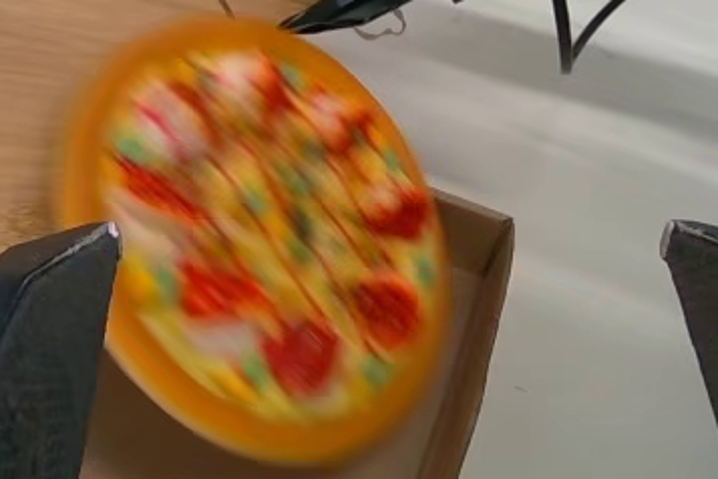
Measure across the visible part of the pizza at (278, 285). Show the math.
Actual size ≈ 14.4 cm
Edges: (250, 46), (294, 420)
Apparent size = √((294 - 250)² + (420 - 46)²) = 377 px
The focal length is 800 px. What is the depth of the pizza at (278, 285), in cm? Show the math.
Depth = focal length · actual size / apparent size = 800 · 14.4 / 377 = 30.6 cm
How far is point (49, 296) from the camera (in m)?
0.078
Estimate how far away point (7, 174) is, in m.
0.260
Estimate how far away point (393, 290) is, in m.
0.305
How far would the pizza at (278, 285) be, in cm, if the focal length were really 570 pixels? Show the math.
Depth = focal length · actual size / apparent size = 570 · 14.4 / 377 = 21.8 cm
